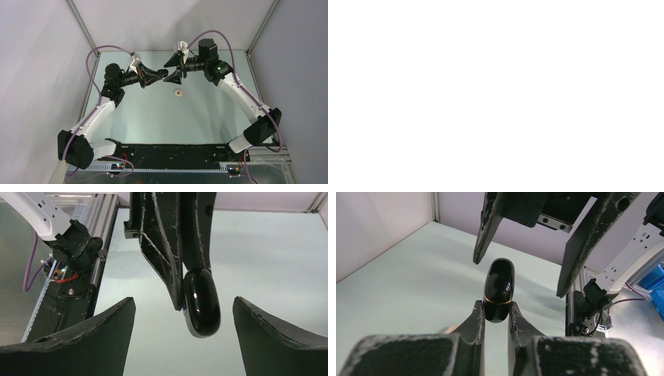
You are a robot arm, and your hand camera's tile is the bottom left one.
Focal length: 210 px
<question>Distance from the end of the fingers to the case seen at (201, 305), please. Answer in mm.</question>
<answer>14 mm</answer>
